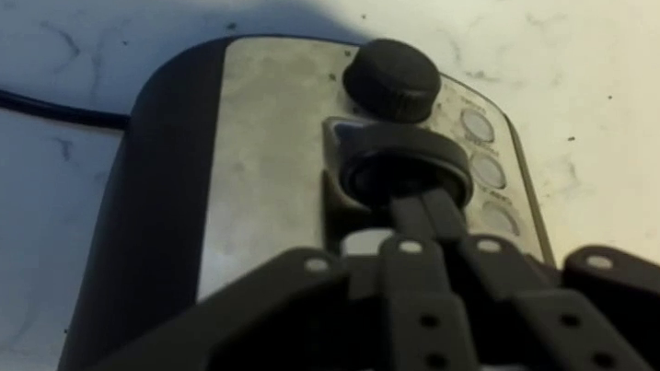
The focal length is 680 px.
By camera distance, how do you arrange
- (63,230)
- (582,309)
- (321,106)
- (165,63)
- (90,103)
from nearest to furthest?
(582,309) < (321,106) < (165,63) < (90,103) < (63,230)

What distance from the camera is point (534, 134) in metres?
0.273

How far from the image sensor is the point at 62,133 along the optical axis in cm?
26.9

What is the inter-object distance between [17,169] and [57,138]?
0.029 m

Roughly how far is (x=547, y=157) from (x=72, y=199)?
20.5cm

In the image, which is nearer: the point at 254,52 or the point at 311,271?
the point at 311,271

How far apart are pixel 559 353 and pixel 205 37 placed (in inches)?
7.09

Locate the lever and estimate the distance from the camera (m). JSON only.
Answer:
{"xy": [408, 144], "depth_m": 0.185}

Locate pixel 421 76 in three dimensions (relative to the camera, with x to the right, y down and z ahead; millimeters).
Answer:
(28, -33, 208)

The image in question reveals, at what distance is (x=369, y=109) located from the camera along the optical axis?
0.680 feet

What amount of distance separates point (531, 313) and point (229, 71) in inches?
5.34

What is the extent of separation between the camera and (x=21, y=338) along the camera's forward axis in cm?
37.2

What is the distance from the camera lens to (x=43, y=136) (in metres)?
0.270

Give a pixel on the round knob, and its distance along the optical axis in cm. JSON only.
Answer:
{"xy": [392, 81], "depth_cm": 20.2}

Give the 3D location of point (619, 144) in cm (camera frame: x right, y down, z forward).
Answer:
(11.6, -1.7, 27.8)

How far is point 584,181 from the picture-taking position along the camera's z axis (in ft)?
0.958

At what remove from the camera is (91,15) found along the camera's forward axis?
0.231 metres

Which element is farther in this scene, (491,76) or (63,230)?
(63,230)

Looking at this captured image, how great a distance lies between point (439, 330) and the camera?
0.319ft
